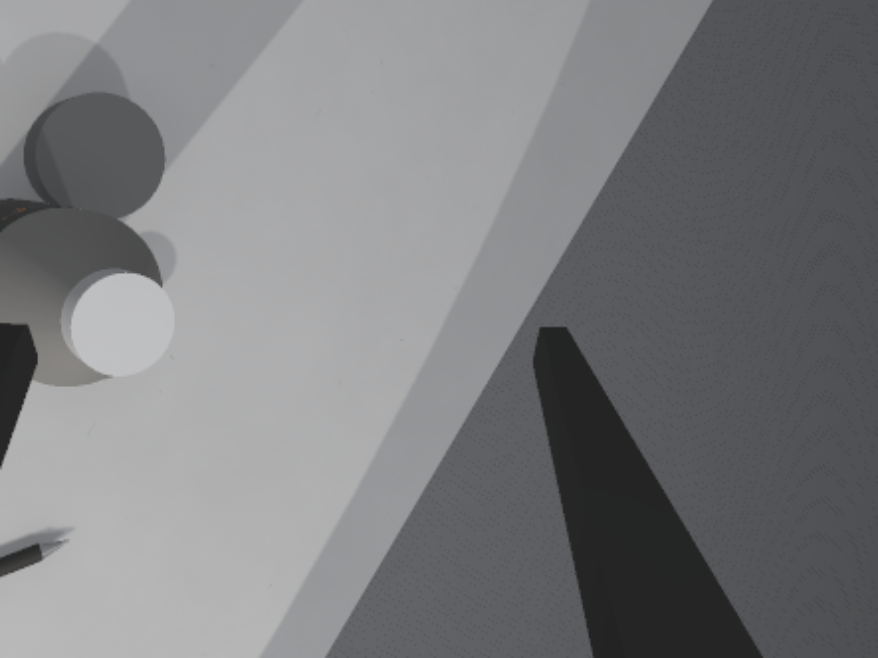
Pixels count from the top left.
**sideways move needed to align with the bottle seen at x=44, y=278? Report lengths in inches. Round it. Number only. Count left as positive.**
+3

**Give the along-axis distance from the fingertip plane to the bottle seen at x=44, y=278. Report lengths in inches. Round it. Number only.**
4

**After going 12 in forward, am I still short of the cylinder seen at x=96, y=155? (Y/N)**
N

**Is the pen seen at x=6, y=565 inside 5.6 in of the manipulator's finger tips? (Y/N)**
N

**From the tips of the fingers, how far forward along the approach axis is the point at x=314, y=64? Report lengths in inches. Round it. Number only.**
13

